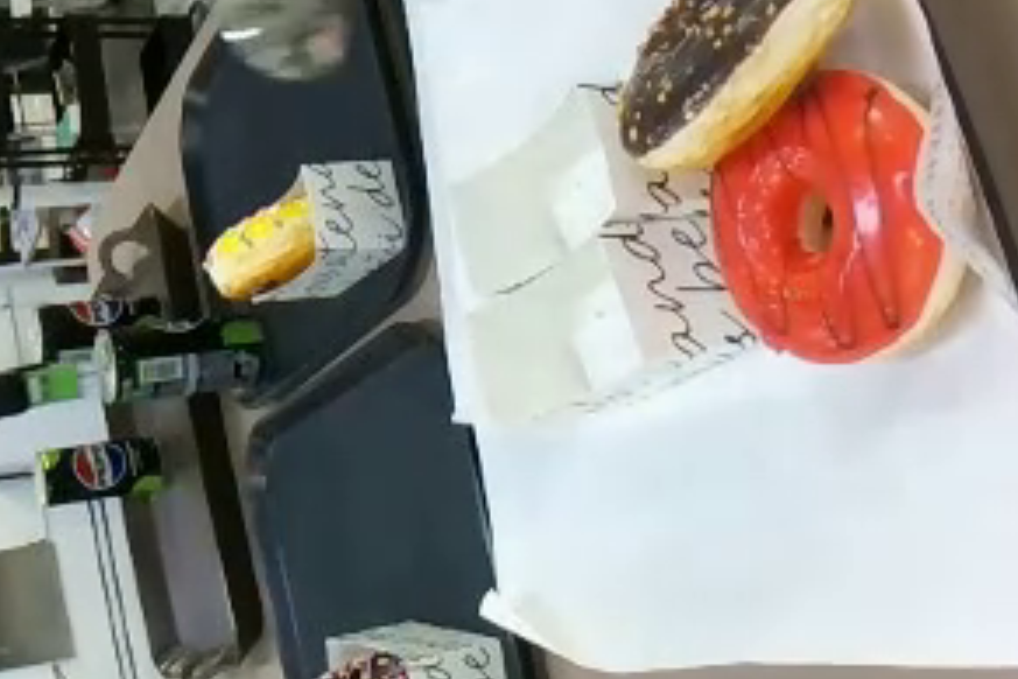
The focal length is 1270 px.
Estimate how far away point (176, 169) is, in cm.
100.5
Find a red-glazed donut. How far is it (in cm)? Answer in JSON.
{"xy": [827, 250], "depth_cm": 37.4}
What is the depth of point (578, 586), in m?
0.522
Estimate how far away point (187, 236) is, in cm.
100.6
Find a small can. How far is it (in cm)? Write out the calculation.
Location: (120, 467)
Edge pixels: (44, 477), (159, 464)
Size in pixels = √((159 - 44)² + (477 - 464)²) = 116 px
True size ≈ 10.5 cm
Distance from the camera = focal length × true size / size in pixels = 1270 × 10.5 / 116 = 115.0 cm
